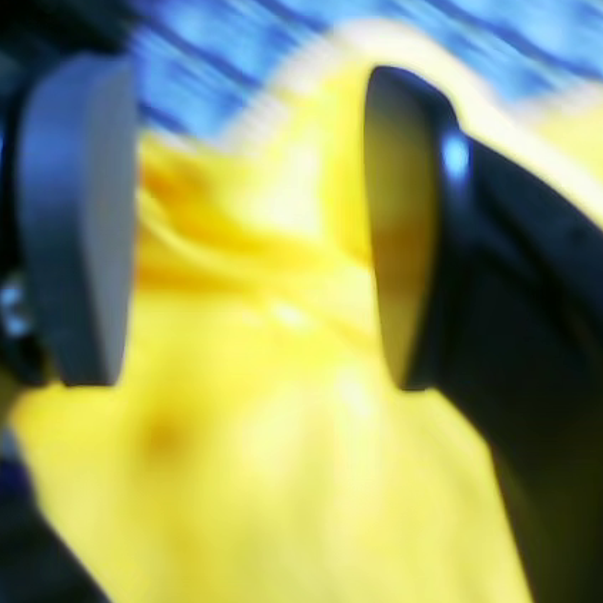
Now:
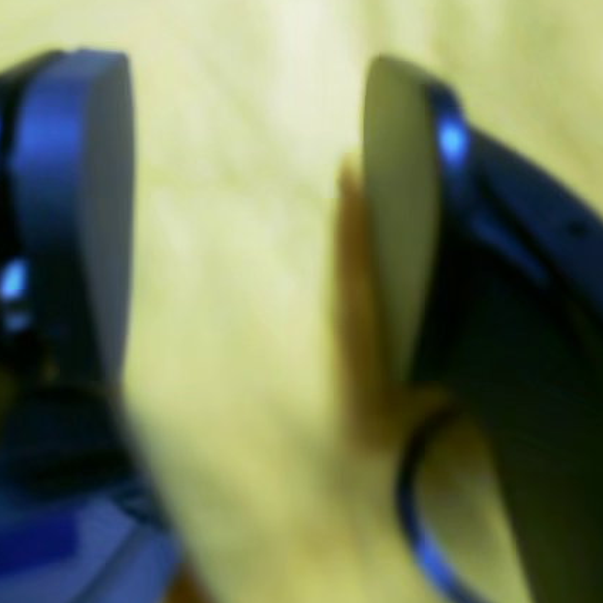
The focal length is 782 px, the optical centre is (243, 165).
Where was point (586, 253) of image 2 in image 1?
on the gripper
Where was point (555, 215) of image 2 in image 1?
on the gripper
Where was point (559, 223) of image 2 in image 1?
on the gripper
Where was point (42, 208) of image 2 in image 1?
on the gripper
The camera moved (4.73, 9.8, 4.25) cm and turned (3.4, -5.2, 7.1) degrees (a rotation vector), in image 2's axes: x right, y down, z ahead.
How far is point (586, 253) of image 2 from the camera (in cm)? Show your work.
In image 1: it moves with the camera, so can't triangulate
Depth ≈ 7.5 cm
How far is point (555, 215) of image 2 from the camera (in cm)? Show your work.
In image 1: it moves with the camera, so can't triangulate
Depth ≈ 8.1 cm
